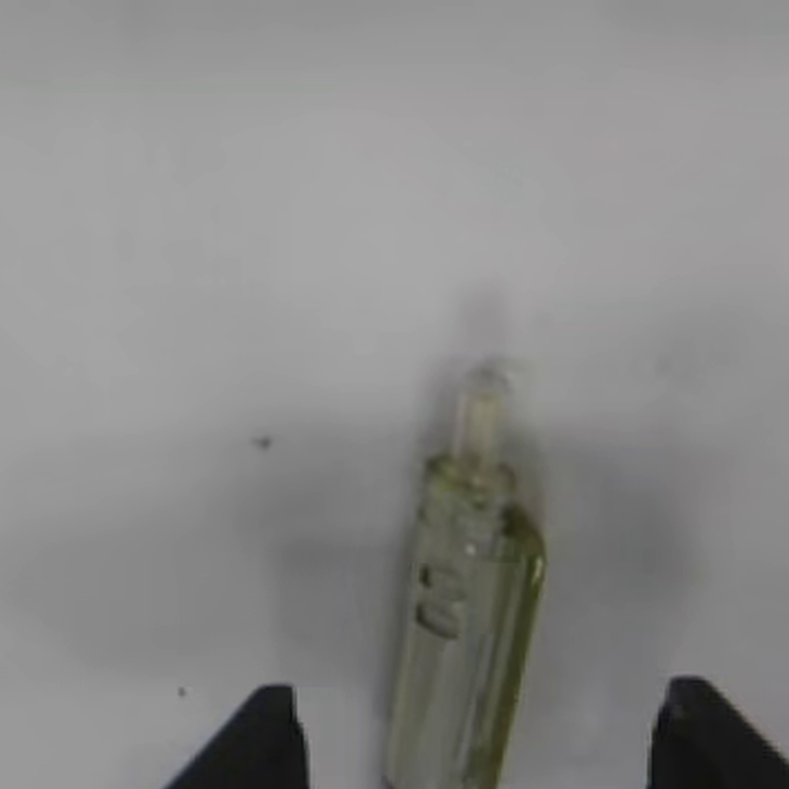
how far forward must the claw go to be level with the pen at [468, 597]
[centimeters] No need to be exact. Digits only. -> 1
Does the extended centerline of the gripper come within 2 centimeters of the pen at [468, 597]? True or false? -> true
